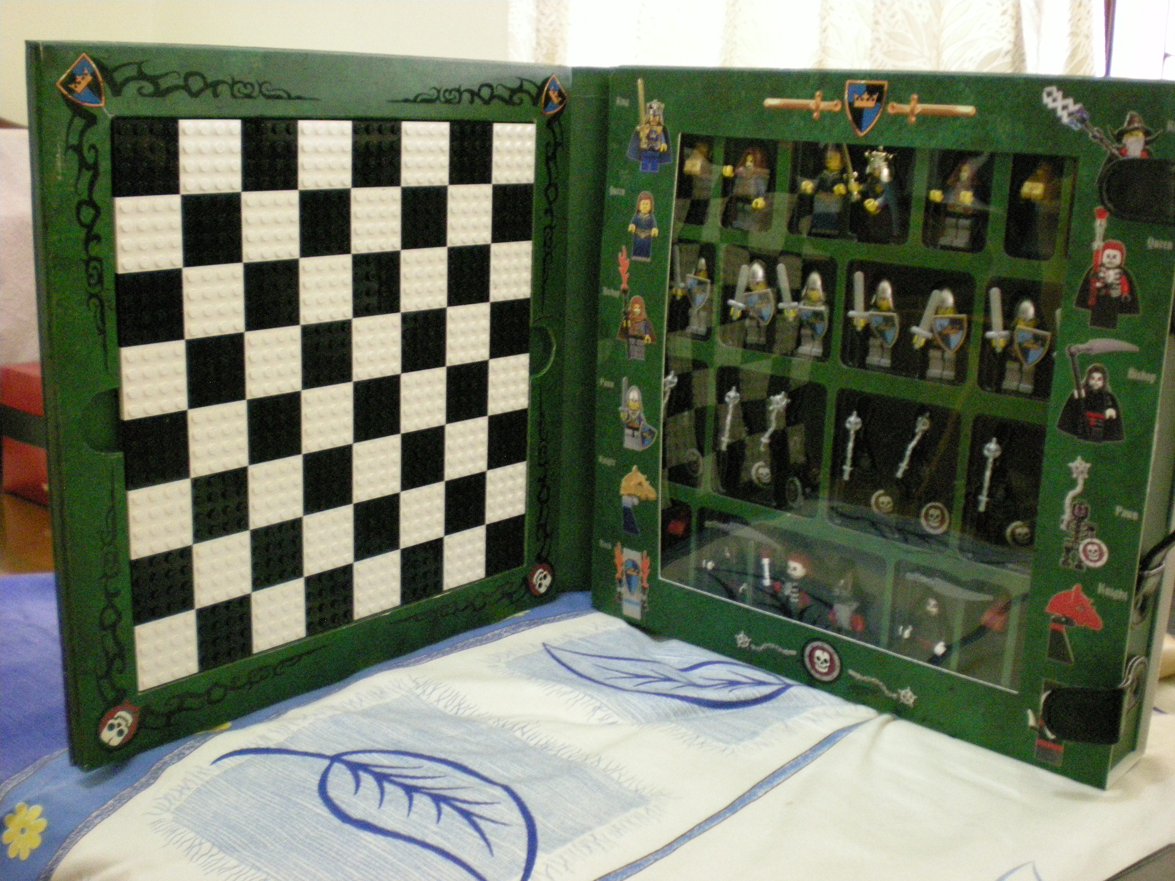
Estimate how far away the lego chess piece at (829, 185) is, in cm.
64.0
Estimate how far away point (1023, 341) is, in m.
0.58
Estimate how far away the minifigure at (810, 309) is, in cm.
66.0
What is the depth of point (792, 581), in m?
0.68
